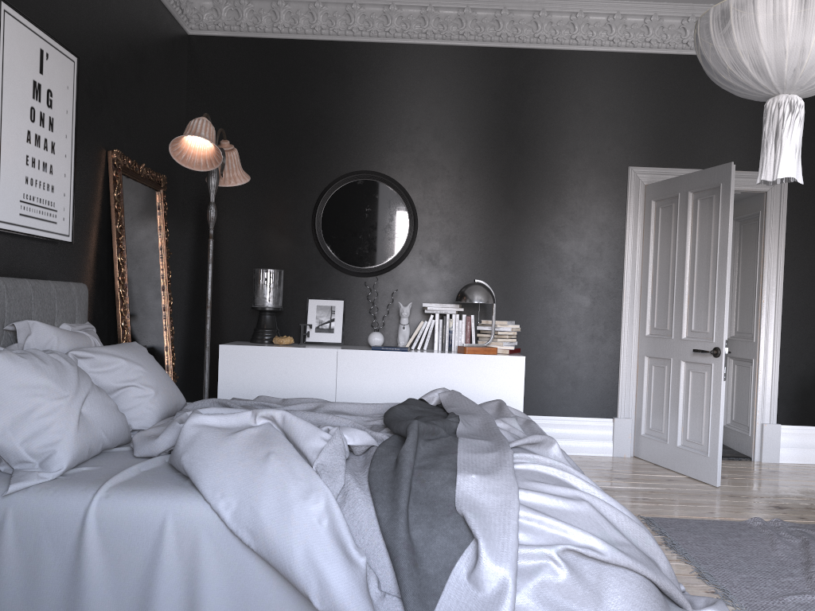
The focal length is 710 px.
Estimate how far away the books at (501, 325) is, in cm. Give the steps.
Endpoints: (477, 326), (520, 326)
Actual size ≈ 36.2 cm
Apparent size = 520 − 477 = 43 px
Distance = focal length × actual size / apparent size = 710 × 36.2 / 43 = 597.7 cm
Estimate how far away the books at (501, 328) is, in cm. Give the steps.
Endpoints: (476, 328), (520, 328)
Actual size ≈ 37.0 cm
Apparent size = 520 − 476 = 44 px
Distance = focal length × actual size / apparent size = 710 × 37.0 / 44 = 597.0 cm
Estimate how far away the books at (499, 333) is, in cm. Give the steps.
Endpoints: (478, 332), (517, 333)
Actual size ≈ 32.9 cm
Apparent size = √((517 − 478)² + (333 − 332)²) = 39 px
Distance = focal length × actual size / apparent size = 710 × 32.9 / 39 = 598.9 cm
